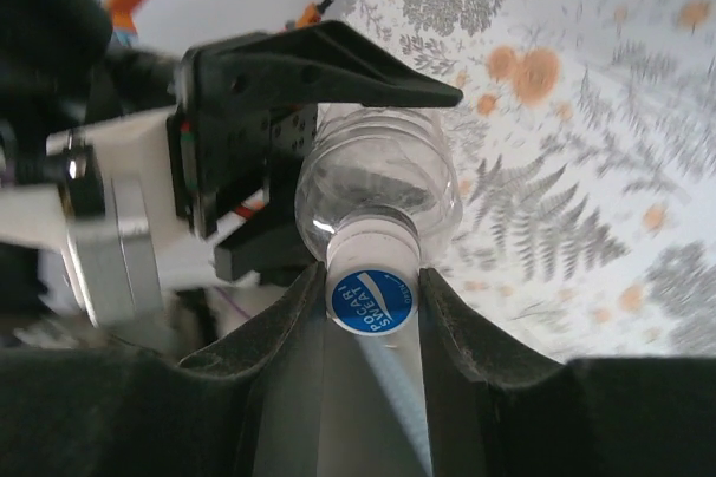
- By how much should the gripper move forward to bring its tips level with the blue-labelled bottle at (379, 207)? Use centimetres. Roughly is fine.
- about 3 cm
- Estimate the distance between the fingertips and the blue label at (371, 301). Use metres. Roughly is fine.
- about 0.04 m
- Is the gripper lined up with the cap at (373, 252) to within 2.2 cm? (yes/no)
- yes
